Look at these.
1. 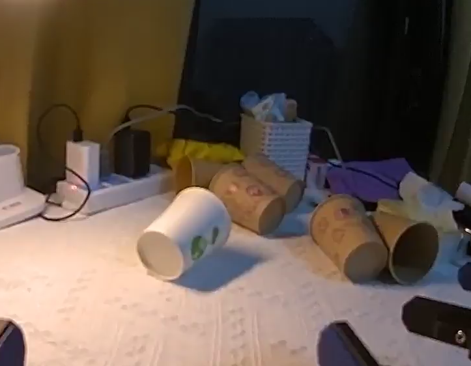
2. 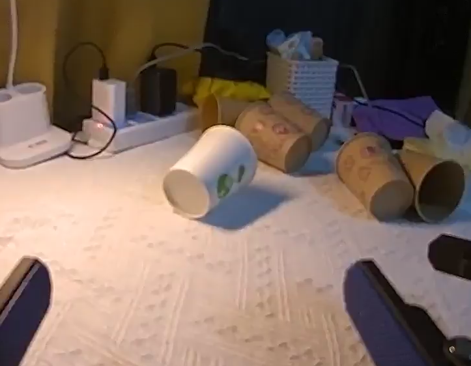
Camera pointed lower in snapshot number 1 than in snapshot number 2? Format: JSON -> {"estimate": "no"}
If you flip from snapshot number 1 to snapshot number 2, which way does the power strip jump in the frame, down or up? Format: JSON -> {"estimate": "up"}
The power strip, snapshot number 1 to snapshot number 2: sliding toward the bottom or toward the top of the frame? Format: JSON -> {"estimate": "toward the top"}
